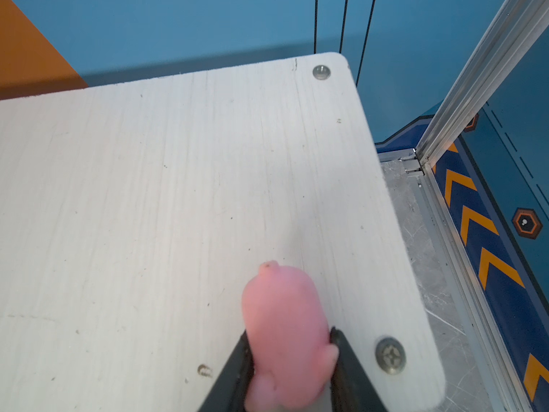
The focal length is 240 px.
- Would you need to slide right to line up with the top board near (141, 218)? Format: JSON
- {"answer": false}
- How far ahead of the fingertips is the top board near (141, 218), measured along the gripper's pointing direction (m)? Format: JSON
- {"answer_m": 0.055}
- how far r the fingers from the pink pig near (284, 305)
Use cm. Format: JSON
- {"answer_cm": 1.8}
